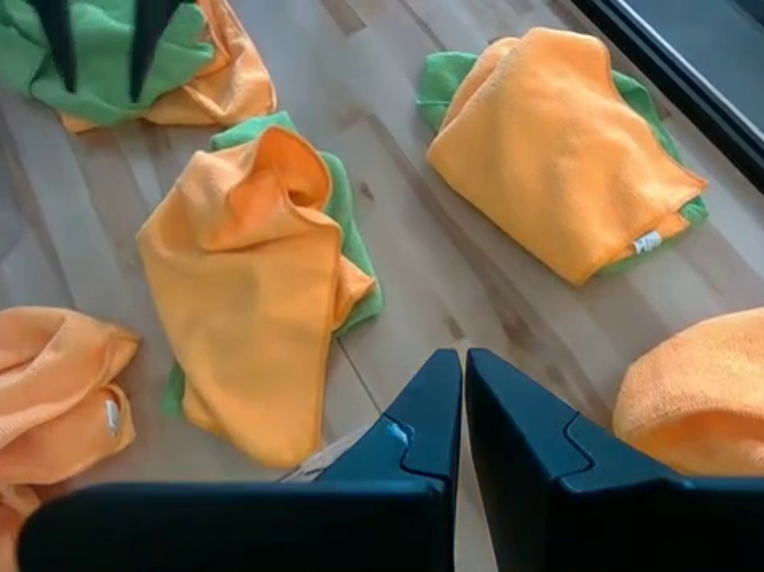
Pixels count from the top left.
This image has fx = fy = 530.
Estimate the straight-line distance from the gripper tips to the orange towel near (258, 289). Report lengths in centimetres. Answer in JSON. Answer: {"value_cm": 30.0}
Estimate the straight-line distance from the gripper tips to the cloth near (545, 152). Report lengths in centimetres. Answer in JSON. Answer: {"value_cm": 31.2}
